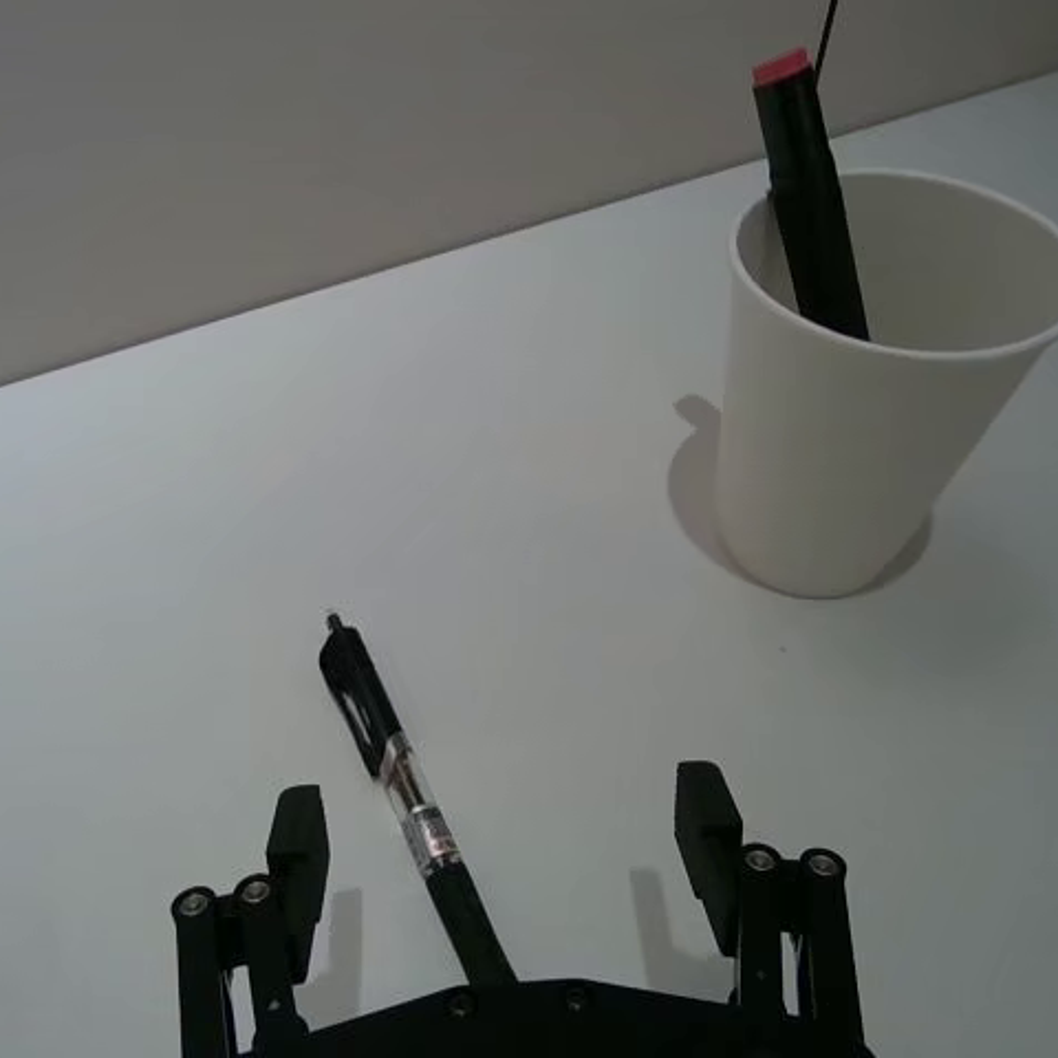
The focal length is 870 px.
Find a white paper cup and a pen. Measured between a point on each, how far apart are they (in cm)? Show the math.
White paper cup: at (845, 435), depth ≈ 22.5 cm
Pen: at (805, 188), depth ≈ 23.2 cm
Offset across the image ≈ 6.7 cm
Depth offset = 23.2 - 22.5 = 0.7 cm
Total distance = √(offset across the image² + depth offset²) = √(6.7² + 0.7²) = 6.7 cm
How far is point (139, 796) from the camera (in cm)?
25.5
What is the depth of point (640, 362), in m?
0.375
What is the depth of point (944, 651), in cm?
28.2
